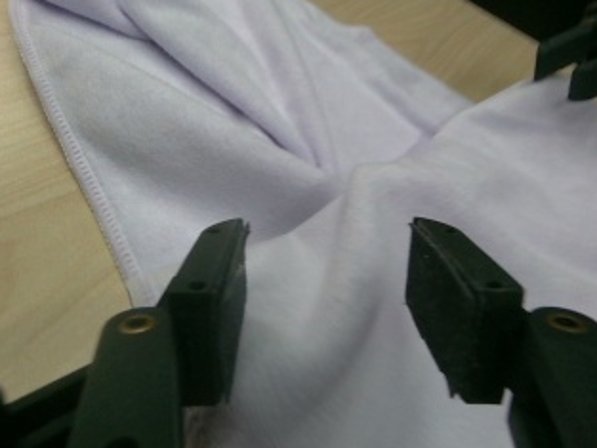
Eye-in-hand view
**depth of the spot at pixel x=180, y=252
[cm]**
16.0

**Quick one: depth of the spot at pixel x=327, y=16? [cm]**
34.6

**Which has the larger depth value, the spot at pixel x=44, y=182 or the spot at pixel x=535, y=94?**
spot at pixel x=535, y=94

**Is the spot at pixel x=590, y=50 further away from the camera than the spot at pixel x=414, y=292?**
yep

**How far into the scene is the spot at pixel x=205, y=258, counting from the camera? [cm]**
8.3

